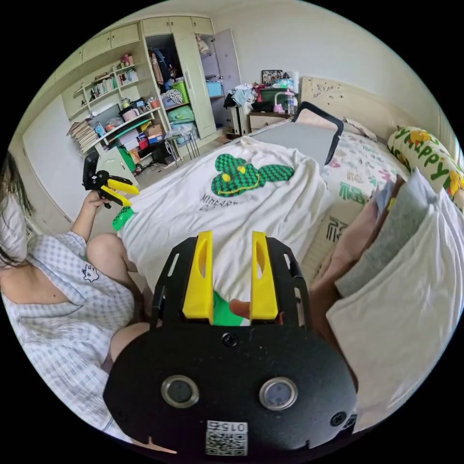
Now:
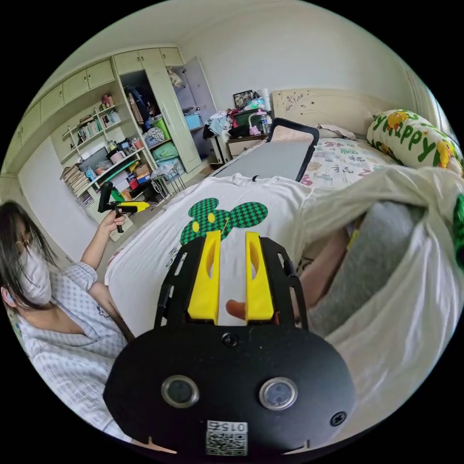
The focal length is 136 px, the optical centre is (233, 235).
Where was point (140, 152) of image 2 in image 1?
[155, 112]
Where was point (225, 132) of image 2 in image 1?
[248, 104]
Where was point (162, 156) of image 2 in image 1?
[177, 119]
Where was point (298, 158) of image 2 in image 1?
[325, 142]
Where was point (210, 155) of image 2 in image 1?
[226, 125]
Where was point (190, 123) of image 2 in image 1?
[210, 91]
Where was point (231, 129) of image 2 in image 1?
[254, 102]
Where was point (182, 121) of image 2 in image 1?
[203, 86]
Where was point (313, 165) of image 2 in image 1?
[339, 152]
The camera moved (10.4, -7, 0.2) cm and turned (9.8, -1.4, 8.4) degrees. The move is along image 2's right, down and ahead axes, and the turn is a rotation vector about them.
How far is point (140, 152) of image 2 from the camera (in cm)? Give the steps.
In image 1: (155, 112)
Lens distortion: too large to triangulate
Depth by eye ≈ 153.3 cm
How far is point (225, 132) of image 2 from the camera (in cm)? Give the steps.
In image 1: (248, 104)
Lens distortion: too large to triangulate
Depth by eye ≈ 157.6 cm
